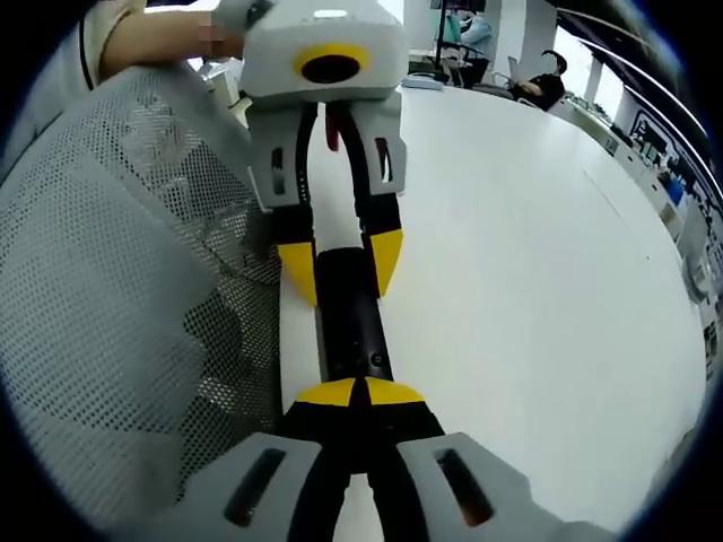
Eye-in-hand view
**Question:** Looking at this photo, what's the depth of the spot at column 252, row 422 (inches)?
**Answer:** 5.1

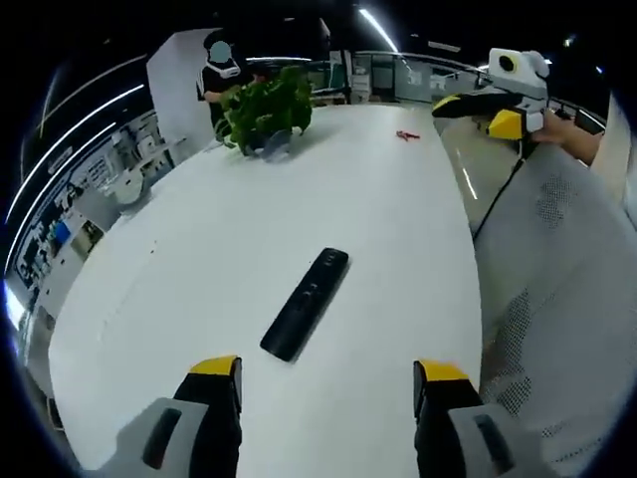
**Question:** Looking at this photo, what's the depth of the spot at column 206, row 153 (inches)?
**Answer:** 26.6

